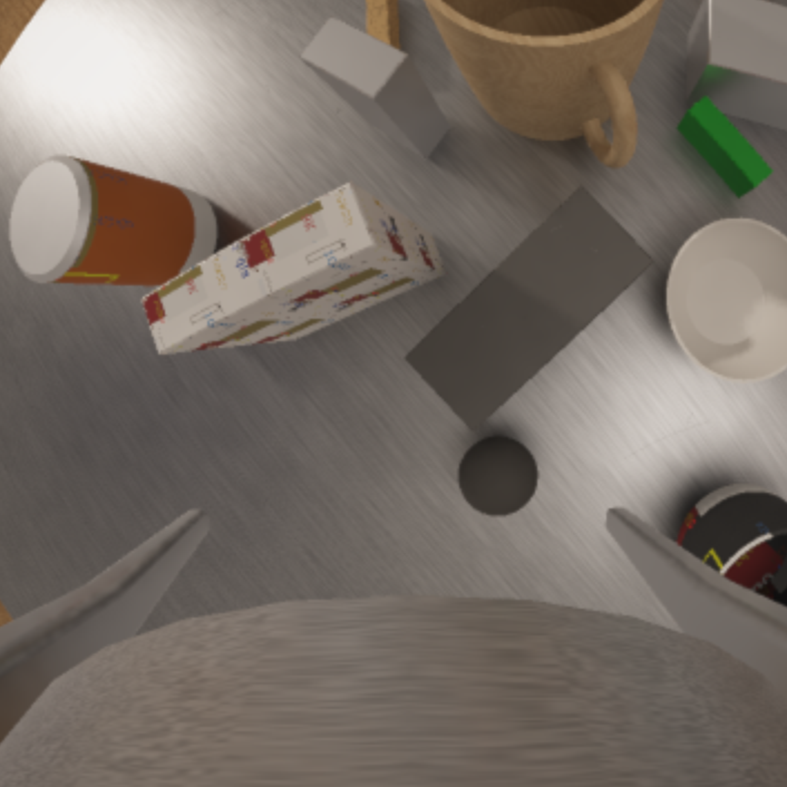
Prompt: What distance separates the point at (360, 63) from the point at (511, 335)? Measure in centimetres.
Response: 13.8 centimeters

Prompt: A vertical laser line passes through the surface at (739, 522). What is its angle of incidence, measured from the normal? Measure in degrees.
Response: 89°

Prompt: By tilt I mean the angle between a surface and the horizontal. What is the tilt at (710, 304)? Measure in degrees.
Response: 0°

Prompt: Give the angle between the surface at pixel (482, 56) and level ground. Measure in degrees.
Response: 89°

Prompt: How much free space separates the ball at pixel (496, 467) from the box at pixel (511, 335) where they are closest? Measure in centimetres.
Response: 1.0 centimeters

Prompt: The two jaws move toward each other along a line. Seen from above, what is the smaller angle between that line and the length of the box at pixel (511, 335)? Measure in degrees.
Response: 44°

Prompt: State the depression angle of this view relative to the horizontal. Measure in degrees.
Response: 72°

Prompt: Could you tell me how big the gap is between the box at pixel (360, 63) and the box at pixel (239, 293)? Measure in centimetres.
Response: 4.4 centimeters

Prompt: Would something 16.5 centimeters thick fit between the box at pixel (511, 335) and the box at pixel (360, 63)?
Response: no

